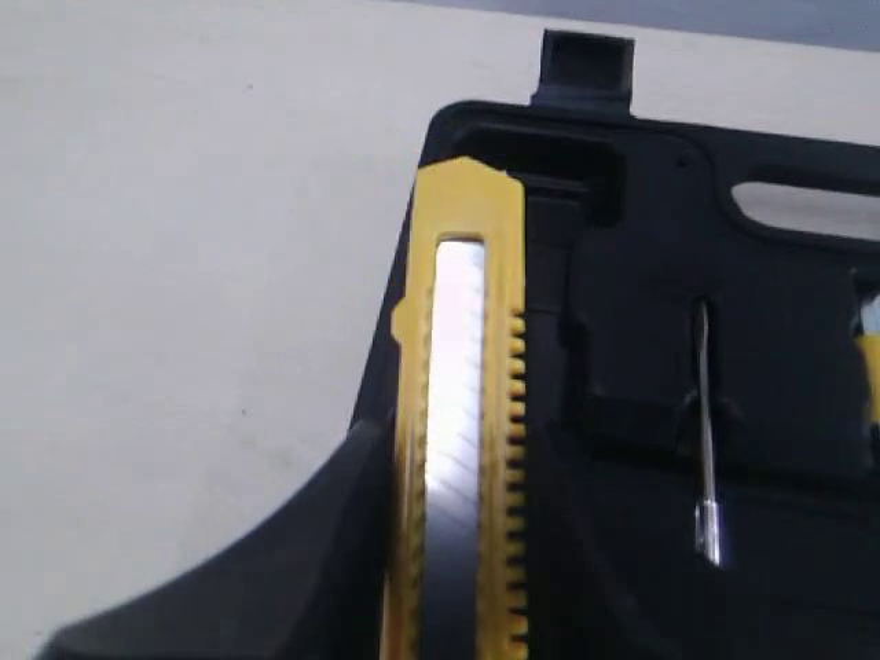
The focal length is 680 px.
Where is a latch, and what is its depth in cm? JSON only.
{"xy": [589, 62], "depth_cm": 23.0}
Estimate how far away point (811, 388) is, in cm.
16.6
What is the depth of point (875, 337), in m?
0.175
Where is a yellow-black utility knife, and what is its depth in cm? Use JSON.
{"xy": [461, 413], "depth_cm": 11.4}
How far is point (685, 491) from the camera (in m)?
0.163
